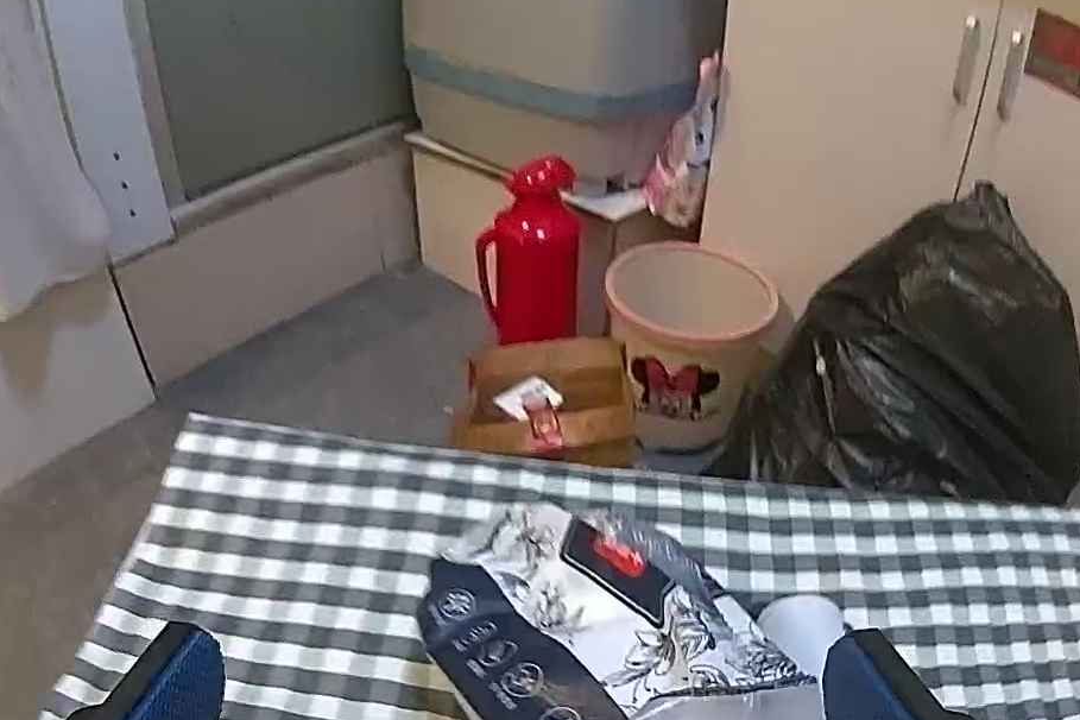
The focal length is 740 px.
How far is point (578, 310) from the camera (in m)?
1.101
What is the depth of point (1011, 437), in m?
0.662
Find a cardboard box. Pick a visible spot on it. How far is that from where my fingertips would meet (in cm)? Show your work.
Where the fingertips would meet: pixel (520, 616), depth ≈ 13.1 cm
Cardboard box: pixel (593, 431), depth ≈ 74.3 cm
Ahead = object depth - fingertip depth = 74.3 - 13.1 = 61.2 cm
Right of the fingertips ≈ 7.3 cm
Down from the fingertips ≈ -2.8 cm
Straight-line distance = sqrt(ahead^2 + right^2 + down^2) = sqrt(61.2^2 + 7.3^2 + (-2.8)^2) = 61.7 cm
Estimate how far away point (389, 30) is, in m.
1.125
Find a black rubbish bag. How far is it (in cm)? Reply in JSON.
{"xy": [929, 373], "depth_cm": 70.4}
